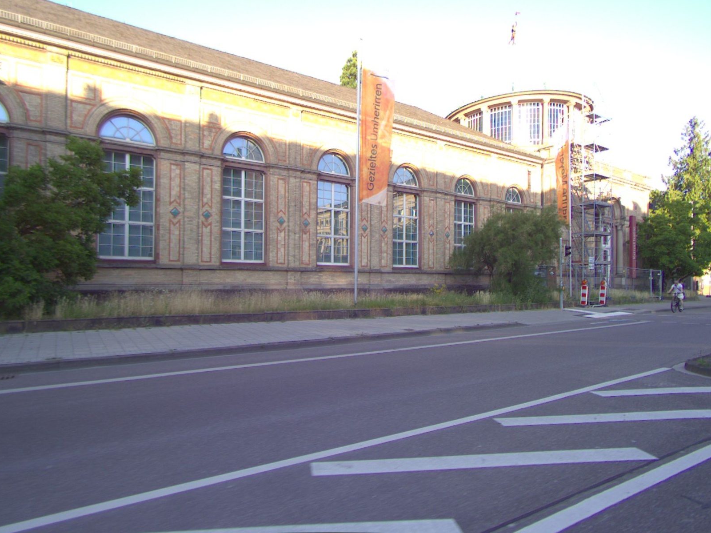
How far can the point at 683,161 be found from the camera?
175ft

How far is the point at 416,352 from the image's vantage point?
9092 millimetres

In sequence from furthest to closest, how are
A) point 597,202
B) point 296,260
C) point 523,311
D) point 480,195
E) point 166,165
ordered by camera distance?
point 597,202
point 480,195
point 296,260
point 523,311
point 166,165

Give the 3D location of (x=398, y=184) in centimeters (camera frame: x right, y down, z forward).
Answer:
(246, -455, 2532)

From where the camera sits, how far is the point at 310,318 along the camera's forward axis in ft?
47.2

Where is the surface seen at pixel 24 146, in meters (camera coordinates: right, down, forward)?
(-11.85, -4.12, 15.07)

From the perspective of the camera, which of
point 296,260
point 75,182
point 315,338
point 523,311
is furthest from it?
point 296,260

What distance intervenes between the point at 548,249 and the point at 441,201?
6.59 meters

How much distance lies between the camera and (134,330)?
10732mm

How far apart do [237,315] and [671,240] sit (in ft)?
119

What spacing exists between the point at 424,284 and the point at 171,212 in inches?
568

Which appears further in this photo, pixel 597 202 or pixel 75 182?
pixel 597 202

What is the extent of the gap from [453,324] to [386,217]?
450 inches

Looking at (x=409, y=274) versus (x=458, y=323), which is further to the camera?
(x=409, y=274)

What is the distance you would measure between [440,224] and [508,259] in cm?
562

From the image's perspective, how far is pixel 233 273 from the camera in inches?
764

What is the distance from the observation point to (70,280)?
42.8 ft

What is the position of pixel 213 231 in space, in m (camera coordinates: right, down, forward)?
(-6.27, -1.49, 18.99)

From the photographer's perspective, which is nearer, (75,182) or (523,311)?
(75,182)

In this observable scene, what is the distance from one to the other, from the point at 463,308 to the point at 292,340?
35.4 feet

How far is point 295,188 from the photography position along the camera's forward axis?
69.6ft

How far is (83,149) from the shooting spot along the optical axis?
1189cm

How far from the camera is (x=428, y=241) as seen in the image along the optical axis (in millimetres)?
26467
